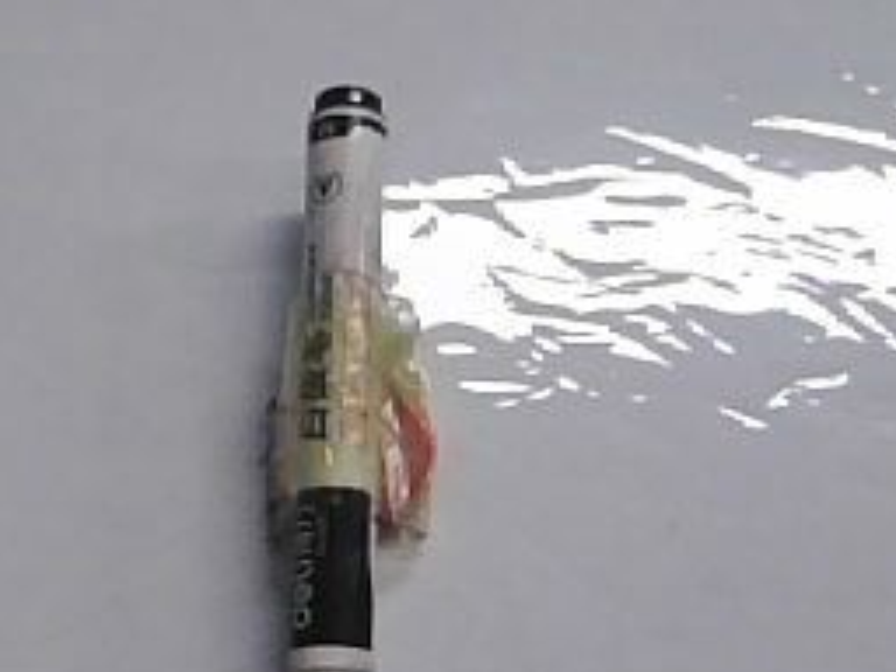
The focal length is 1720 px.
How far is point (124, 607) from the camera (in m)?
0.311
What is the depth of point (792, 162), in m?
0.352
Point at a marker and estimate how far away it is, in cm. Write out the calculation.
Pixel: (330, 393)
Endpoints: (287, 459), (378, 460)
Span in the image = sqrt((378 - 287)^2 + (460 - 459)^2) = 91 px
Real span ≈ 1.6 cm
Distance from the camera = focal length * real span / span in the image = 1720 * 1.6 / 91 = 30.2 cm
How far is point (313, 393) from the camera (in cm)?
30.0
